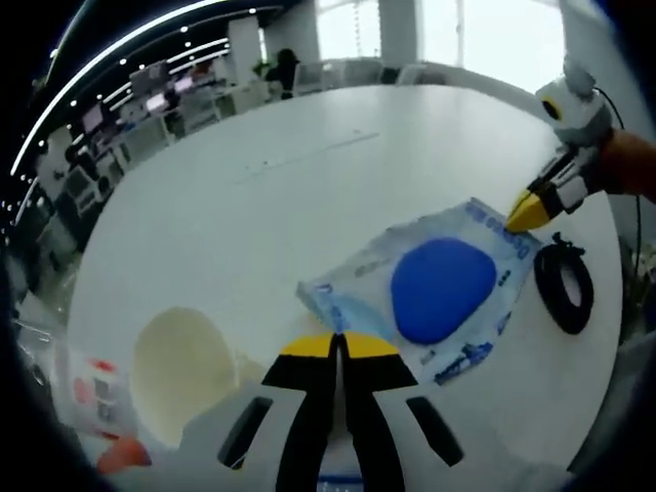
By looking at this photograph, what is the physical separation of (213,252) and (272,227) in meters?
0.073

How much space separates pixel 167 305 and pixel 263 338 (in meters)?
0.120

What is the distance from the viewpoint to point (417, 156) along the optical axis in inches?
12.66

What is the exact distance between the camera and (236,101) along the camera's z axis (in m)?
2.147

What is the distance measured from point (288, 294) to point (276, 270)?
0.097 feet

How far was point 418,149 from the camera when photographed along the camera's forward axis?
34.1cm

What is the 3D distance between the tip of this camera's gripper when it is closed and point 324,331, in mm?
31

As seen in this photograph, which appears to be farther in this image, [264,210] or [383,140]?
[383,140]

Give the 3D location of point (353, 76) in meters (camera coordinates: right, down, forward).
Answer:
(0.174, -1.765, 1.850)

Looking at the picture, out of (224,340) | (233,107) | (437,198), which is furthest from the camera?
(233,107)

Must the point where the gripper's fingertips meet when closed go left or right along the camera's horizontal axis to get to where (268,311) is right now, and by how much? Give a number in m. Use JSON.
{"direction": "left", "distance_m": 0.053}

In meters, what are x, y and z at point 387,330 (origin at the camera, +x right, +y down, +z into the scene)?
(0.034, 0.060, 0.134)

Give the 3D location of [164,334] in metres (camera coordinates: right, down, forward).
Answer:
(-0.084, 0.046, 0.073)

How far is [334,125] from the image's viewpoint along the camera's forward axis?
444mm

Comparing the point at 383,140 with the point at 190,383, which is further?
the point at 383,140

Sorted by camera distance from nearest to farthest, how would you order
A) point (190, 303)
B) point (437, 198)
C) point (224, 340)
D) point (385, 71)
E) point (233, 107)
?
point (224, 340)
point (190, 303)
point (437, 198)
point (385, 71)
point (233, 107)

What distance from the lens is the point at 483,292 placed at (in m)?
0.145

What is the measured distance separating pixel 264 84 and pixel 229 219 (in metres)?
2.951

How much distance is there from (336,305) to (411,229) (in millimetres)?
101

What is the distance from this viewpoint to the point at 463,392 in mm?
105

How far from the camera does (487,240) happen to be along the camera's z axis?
0.589 ft

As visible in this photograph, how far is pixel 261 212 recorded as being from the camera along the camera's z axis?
0.248 m

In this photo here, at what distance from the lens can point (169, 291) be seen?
0.178 metres

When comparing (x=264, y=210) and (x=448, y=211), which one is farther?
(x=264, y=210)

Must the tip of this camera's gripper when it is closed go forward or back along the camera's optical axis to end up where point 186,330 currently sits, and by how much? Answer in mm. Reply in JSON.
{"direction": "back", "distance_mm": 49}

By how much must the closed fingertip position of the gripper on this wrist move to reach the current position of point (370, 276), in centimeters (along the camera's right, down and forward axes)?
(2.8, -2.4, 3.6)

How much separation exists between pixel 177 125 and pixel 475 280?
125.90 inches
